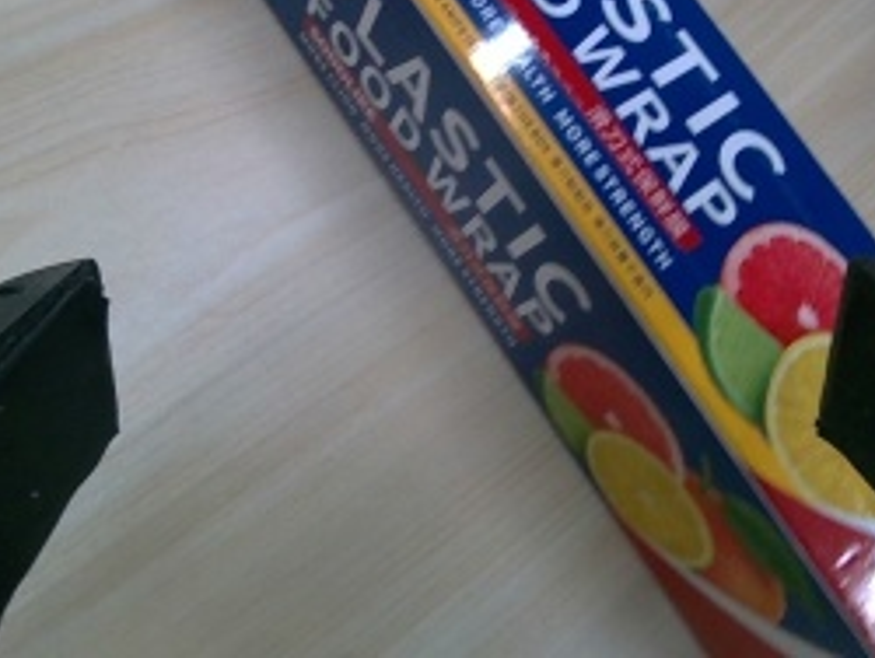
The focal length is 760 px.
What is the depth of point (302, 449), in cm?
15.2
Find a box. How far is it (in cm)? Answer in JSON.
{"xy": [642, 225], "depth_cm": 12.5}
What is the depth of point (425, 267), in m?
0.17
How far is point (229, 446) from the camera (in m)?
0.15
